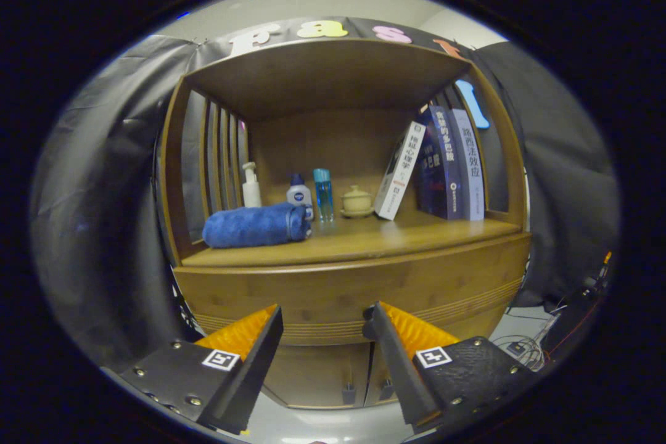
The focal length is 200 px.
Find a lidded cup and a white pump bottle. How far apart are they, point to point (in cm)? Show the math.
Lidded cup: pixel (356, 201), depth ≈ 46.0 cm
White pump bottle: pixel (250, 187), depth ≈ 45.8 cm
Gap in the image plane ≈ 25.9 cm
Depth gap = 46.0 − 45.8 = 0.2 cm
Straight-line distance = √(gap in the image plane² + depth gap²) = √(25.9² + 0.2²) = 25.9 cm
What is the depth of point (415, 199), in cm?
54.3
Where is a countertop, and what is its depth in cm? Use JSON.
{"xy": [399, 237], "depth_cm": 26.5}
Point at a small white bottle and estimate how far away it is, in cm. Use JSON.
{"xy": [299, 194], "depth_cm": 48.9}
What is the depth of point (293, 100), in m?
0.422
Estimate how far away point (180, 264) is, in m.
0.234
